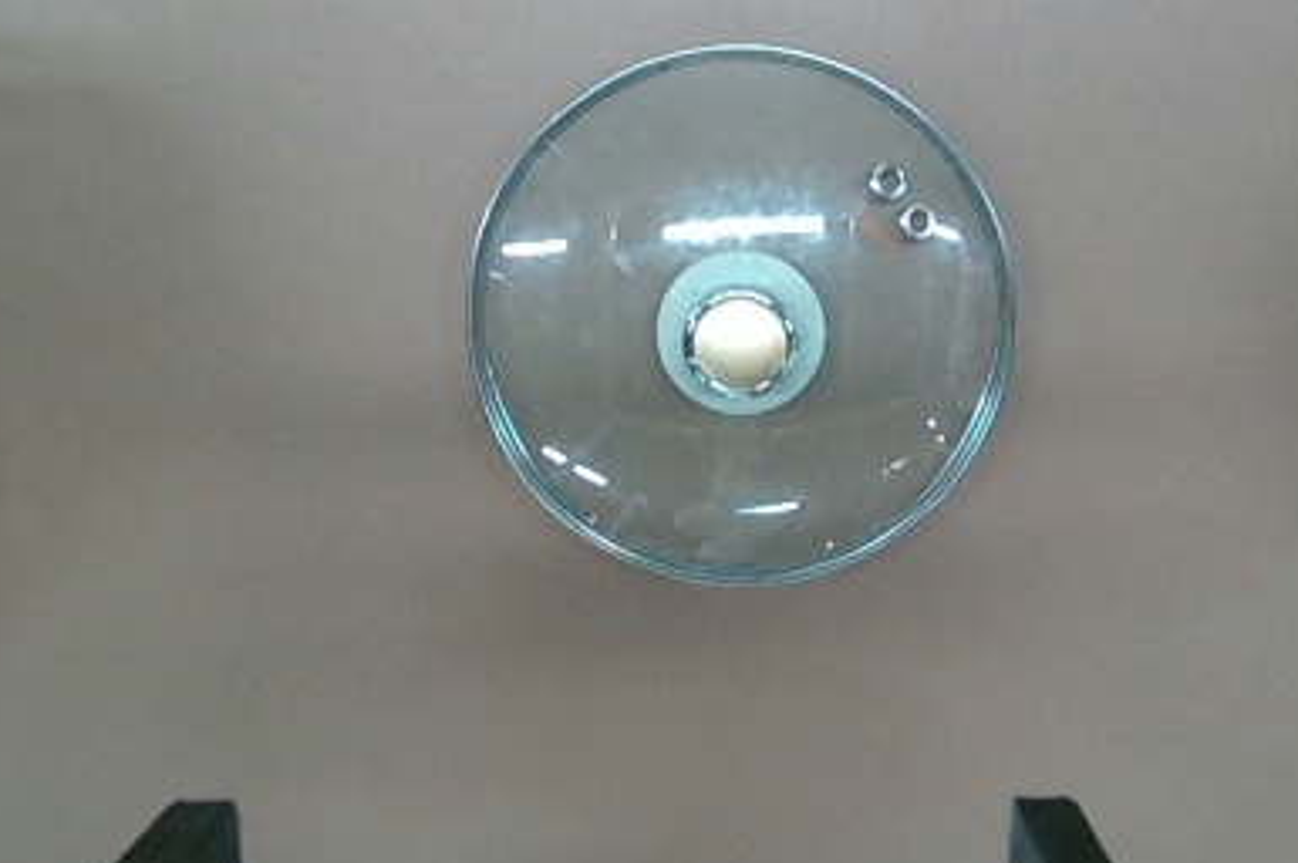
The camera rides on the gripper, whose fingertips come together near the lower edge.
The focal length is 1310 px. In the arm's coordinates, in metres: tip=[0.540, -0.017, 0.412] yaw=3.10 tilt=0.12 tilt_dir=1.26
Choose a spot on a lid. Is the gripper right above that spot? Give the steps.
Lid: pixel (743, 301)
Going straight down, the gripper lands at: (714, 308)
Offset right in the picture ~ 0.011 m
Offset up in the picture ~ 0.002 m
Picture right, in the arm's axes = (cos(yaw), sin(yaw)) = (cos(3.10), sin(3.10)) = (-0.999, 0.042)
Picture up, in the arm's axes = (-sin(yaw), cos(yaw)) = (-0.042, -0.999)
Move = offset right * picture right + offset up * picture up = 0.011 * (-0.999, 0.042) + 0.002 * (-0.042, -0.999) = (-0.011, -0.002) m
Goal = tip + move = (0.540, -0.017) + (-0.011, -0.002) = (0.529, -0.019) m
Length of the move = sqrt((-0.011)**2 + (-0.002)**2) = 0.011 m
Lined up (within 0.02 m)? 0.011 < 0.02, so yes
